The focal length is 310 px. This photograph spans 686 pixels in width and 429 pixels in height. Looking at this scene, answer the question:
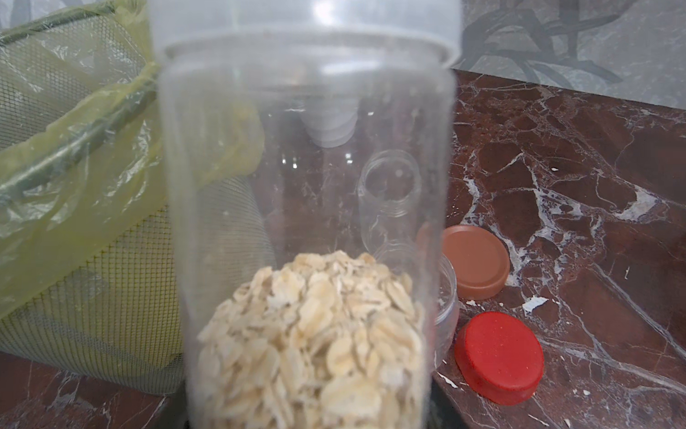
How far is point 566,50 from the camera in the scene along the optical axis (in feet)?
1.866

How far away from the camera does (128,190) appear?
0.454 feet

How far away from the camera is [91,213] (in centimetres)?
12.8

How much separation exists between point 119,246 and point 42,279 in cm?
3.7

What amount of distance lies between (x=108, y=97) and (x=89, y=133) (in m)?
0.019

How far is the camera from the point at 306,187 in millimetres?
61

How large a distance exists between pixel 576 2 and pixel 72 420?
88.6 centimetres

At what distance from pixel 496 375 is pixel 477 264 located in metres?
0.110

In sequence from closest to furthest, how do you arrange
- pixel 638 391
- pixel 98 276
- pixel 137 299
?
pixel 98 276 < pixel 137 299 < pixel 638 391

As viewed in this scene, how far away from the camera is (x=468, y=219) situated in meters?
0.421

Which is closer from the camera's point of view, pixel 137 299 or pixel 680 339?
pixel 137 299

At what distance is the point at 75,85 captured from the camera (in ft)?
0.905

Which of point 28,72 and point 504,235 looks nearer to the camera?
point 28,72

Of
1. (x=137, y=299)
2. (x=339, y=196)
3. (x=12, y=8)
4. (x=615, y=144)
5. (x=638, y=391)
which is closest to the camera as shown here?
(x=339, y=196)

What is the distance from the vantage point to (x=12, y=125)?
26.4 cm

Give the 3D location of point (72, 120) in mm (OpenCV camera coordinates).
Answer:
(-114, -37, 118)

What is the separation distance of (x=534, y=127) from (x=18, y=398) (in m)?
0.776

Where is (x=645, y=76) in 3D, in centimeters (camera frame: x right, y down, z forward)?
(49.7, -21.6, 53.7)

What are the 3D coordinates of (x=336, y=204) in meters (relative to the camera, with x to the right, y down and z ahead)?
(-0.002, -0.002, 0.064)

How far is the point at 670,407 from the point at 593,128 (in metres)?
0.361

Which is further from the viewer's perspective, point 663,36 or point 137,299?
point 663,36

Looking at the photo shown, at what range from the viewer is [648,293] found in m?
0.345

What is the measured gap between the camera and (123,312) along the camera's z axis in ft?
0.640
